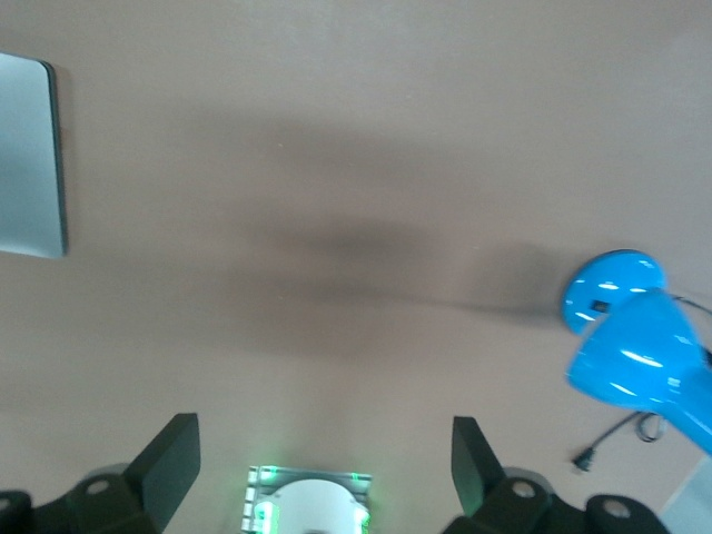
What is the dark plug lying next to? The blue lamp
Estimate the distance that separates the blue desk lamp at pixel (x=629, y=334) and point (x=623, y=65). Use centimeters. Reply in plain English. Close to 30.9 centimeters.
I'd like the distance from the camera to the blue desk lamp at pixel (x=629, y=334). Use centimeters. Reply in plain English. Its depth is about 33.1 centimeters.
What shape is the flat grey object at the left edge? It looks like a rectangle with rounded corners, partly cut off by the edge of the photo.
depth check: point (x=224, y=470) vs point (x=623, y=65), which is farther
Reply in plain English. point (x=224, y=470)
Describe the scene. A wrist or gripper camera looks at a smooth, beige-grey surface with soft shadows and reflections. A glossy blue lamp with a dark cord and plug is on the right, and part of a flat grey object is on the left. Two black gripper fingers reach in from the bottom, with a white rounded part lit by green lights between them.
